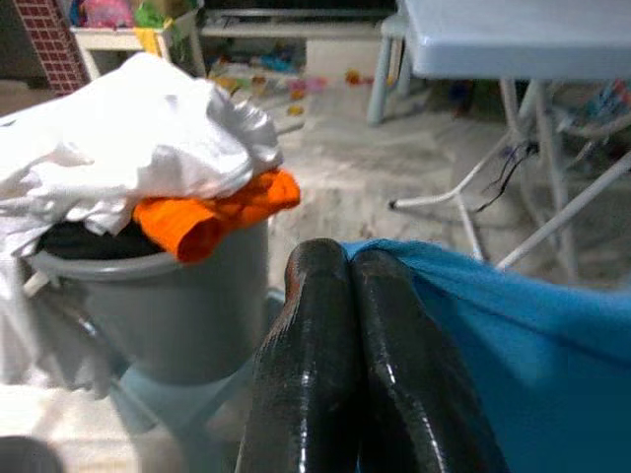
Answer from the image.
The spot at <492, 30> lies at roughly 54.3 cm from the camera.
The distance from the camera to the spot at <111, 423> exceeds that to the spot at <84, 277> by 49.1 cm.
Checking the spot at <372, 314> against the spot at <124, 442>, the one with less depth is the spot at <372, 314>.
By my estimate, the spot at <113, 219> is 35.5 cm from the camera.
In camera coordinates, the spot at <311, 346> has a depth of 6.0 cm.
The segment joining the spot at <372, 314> and the spot at <84, 277> has a length of 39.1 cm.
